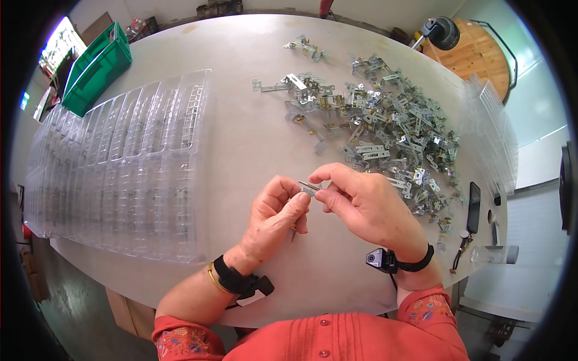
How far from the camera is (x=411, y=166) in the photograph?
35.4cm

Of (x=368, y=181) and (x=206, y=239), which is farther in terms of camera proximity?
(x=206, y=239)

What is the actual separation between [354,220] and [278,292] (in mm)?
204

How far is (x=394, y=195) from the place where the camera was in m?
0.20

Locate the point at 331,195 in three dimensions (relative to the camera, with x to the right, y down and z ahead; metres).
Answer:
(0.049, 0.010, 0.231)

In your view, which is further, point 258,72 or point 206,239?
point 258,72

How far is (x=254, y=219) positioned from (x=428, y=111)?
0.49 m

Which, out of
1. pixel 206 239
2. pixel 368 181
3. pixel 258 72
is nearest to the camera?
pixel 368 181

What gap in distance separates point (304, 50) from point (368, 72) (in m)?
0.18

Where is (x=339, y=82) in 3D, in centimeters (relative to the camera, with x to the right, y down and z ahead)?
(11.6, -25.9, 39.8)

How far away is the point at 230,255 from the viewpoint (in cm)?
25.6

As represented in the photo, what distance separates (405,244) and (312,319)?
0.18 metres

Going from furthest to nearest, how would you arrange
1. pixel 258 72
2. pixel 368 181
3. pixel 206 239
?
pixel 258 72, pixel 206 239, pixel 368 181

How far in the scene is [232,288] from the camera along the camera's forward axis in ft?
0.81

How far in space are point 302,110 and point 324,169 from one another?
18.3cm

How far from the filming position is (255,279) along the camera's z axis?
0.903 feet

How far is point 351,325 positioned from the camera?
20.9 cm

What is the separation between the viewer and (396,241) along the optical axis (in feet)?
0.60

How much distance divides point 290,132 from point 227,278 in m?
0.29

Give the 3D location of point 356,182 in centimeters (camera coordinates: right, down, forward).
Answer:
(7.0, -0.5, 19.4)

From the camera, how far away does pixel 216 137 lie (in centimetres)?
35.0

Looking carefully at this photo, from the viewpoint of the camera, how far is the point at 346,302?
0.31m
